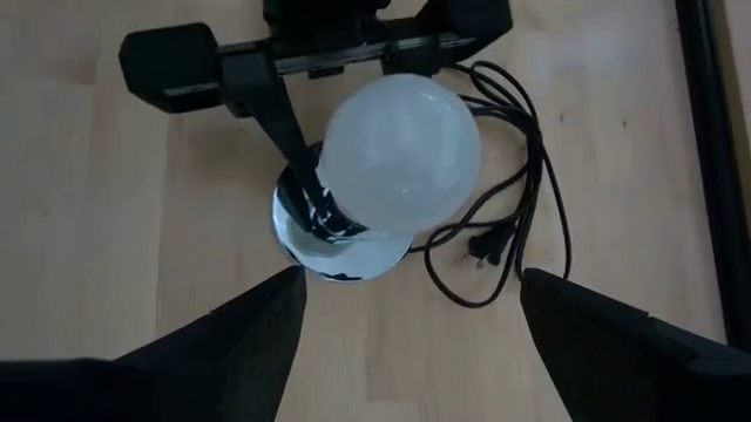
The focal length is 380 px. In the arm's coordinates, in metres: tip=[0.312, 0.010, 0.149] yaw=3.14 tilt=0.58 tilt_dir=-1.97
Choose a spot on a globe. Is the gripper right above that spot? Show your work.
Globe: at (400, 145)
Spot straight below the gripper: (338, 278)
Offset right in the image ~ 0.000 m
Offset up in the image ~ 0.044 m
Image right, in the arm's axes = (cos(yaw), sin(yaw)) = (cos(3.14), sin(3.14)) = (-1.000, 0.002)
Image up, in the arm's axes = (-sin(yaw), cos(yaw)) = (-0.002, -1.000)
Move = offset right * image right + offset up * image up = 0.000 * (-1.000, 0.002) + 0.044 * (-0.002, -1.000) = (0.000, -0.044) m
Target = tip + move = (0.312, 0.010) + (0.000, -0.044) = (0.312, -0.034) m
Distance to move = sqrt(0.000**2 + (-0.044)**2) = 0.044 m
Lined up (within 0.02 m)? 0.044 >= 0.02, so no
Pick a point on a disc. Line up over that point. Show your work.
Disc: at (335, 253)
Spot straight below the gripper: (338, 278)
Offset right in the image ~ -0.003 m
Offset up in the image ~ 0.017 m
Image right, in the arm's axes = (cos(yaw), sin(yaw)) = (cos(3.14), sin(3.14)) = (-1.000, 0.002)
Image up, in the arm's axes = (-sin(yaw), cos(yaw)) = (-0.002, -1.000)
Move = offset right * image right + offset up * image up = -0.003 * (-1.000, 0.002) + 0.017 * (-0.002, -1.000) = (0.003, -0.017) m
Target = tip + move = (0.312, 0.010) + (0.003, -0.017) = (0.315, -0.007) m
Distance to move = sqrt(0.003**2 + (-0.017)**2) = 0.017 m
Lined up before moving (within 0.02 m)? 0.017 < 0.02, so yes
